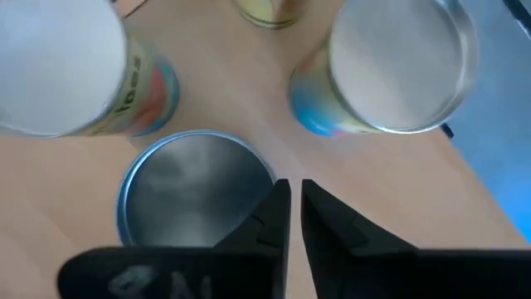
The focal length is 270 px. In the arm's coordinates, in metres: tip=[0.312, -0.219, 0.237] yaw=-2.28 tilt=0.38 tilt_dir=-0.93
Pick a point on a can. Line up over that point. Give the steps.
Can: pixel (271, 13)
Going straight down, the gripper lands at: (266, 174)
Error right in the picture ≈ 0.000 m
Error up in the picture ≈ 0.113 m
Picture right, in the arm's axes = (cos(yaw), sin(yaw)) = (cos(-2.28), sin(-2.28)) = (-0.651, -0.759)
Picture up, in the arm's axes = (-sin(yaw), cos(yaw)) = (0.759, -0.651)
Move = error right × picture right + error up × picture up = 0.000 × (-0.651, -0.759) + 0.113 × (0.759, -0.651) = (0.086, -0.074) m
Goal = tip + move = (0.312, -0.219) + (0.086, -0.074) = (0.398, -0.293) m
Length of the move = √(0.086² + (-0.074)²) = 0.113 m
Lined up already (within 0.02 m)? 0.113 ≥ 0.02, so no
